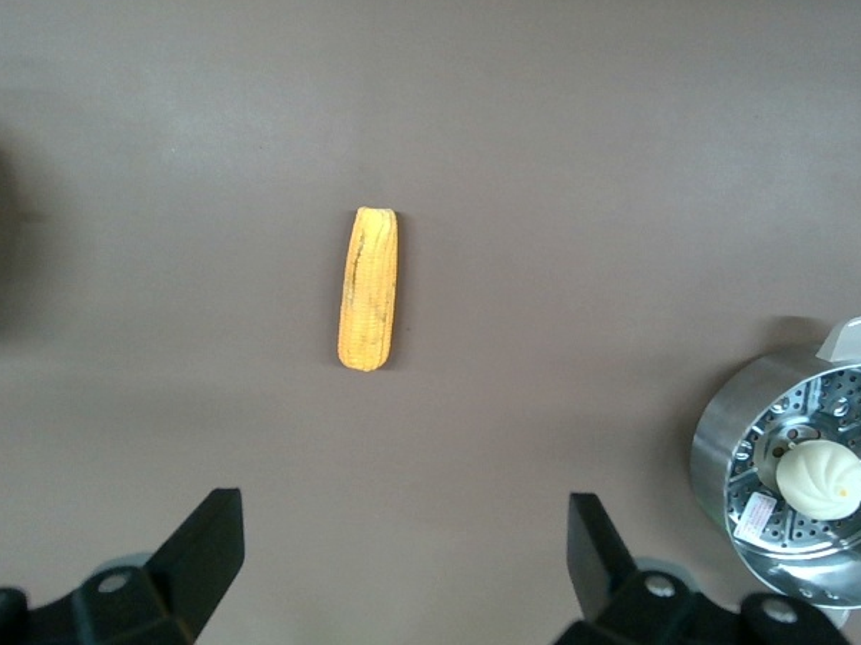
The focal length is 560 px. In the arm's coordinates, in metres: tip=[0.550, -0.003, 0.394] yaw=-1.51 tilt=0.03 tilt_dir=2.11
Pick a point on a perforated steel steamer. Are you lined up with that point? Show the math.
Perforated steel steamer: pixel (724, 459)
Spot straight below the gripper: (442, 312)
Gap right in the picture ≈ 0.259 m
Gap up in the picture ≈ -0.130 m
Picture right, in the arm's axes = (cos(yaw), sin(yaw)) = (cos(-1.51), sin(-1.51)) = (0.061, -0.998)
Picture up, in the arm's axes = (-sin(yaw), cos(yaw)) = (0.998, 0.061)
Move = gap right × picture right + gap up × picture up = 0.259 × (0.061, -0.998) + (-0.130) × (0.998, 0.061) = (-0.114, -0.266) m
Target = tip + move = (0.550, -0.003) + (-0.114, -0.266) = (0.436, -0.269) m
Length of the move = √((-0.114)² + (-0.266)²) = 0.289 m
Lined up (within 0.02 m)? 0.289 ≥ 0.02, so no
